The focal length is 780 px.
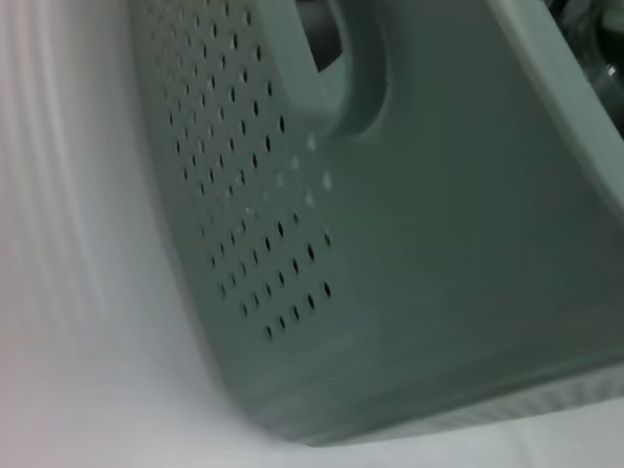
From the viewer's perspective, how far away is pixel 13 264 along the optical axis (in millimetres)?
259

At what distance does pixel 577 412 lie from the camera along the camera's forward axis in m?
0.343

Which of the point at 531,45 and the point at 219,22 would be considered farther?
the point at 219,22

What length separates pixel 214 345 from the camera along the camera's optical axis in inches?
10.50

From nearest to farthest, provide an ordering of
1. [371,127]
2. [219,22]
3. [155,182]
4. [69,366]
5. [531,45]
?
[531,45]
[371,127]
[219,22]
[69,366]
[155,182]

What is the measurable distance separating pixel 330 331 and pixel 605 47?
0.268 m

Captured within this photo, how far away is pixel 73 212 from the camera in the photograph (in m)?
0.274

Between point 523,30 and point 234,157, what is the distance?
0.372 ft

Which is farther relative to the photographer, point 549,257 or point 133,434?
point 133,434

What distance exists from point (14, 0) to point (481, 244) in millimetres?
225

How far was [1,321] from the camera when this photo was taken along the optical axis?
0.821 ft

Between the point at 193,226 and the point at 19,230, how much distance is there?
0.058 m

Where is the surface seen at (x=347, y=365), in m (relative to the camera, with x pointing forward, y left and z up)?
(0.201, -0.009, -0.034)

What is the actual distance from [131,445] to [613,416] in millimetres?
218

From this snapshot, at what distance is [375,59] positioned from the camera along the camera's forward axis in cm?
15.7

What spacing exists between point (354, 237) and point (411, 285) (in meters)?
0.020

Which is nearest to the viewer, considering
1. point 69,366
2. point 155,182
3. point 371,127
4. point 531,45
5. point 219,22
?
point 531,45

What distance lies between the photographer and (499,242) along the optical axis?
0.141m

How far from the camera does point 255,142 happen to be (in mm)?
212

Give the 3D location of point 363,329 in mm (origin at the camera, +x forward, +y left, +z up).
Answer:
(187, -12, -23)

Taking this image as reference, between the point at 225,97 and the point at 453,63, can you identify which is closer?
the point at 453,63

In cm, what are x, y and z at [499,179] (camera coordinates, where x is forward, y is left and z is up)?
(13.7, -3.3, 1.0)

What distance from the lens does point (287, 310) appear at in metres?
0.213
